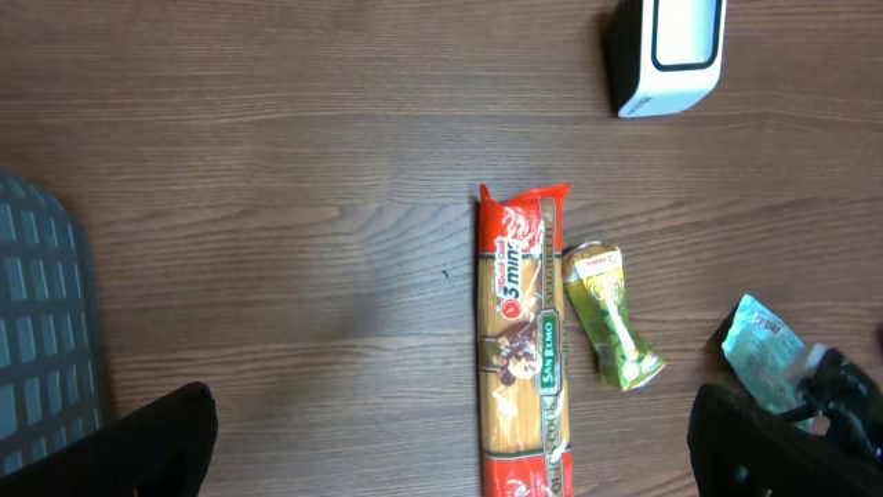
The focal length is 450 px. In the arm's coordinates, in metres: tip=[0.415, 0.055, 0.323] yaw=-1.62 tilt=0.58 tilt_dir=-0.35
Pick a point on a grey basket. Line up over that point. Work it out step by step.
Grey basket: pixel (53, 370)
Going straight down, the gripper lands at: (372, 319)
Gap right in the image ≈ -0.208 m
Gap up in the image ≈ -0.028 m
Image right, in the arm's axes = (cos(yaw), sin(yaw)) = (cos(-1.62), sin(-1.62)) = (-0.049, -0.999)
Image up, in the arm's axes = (-sin(yaw), cos(yaw)) = (0.999, -0.049)
Move = gap right * image right + gap up * image up = -0.208 * (-0.049, -0.999) + (-0.028) * (0.999, -0.049) = (-0.018, 0.209) m
Target = tip + move = (0.415, 0.055) + (-0.018, 0.209) = (0.397, 0.264) m
Length of the move = sqrt((-0.018)^2 + 0.209^2) = 0.210 m
Already lined up (within 0.02 m)? 0.210 >= 0.02, so no
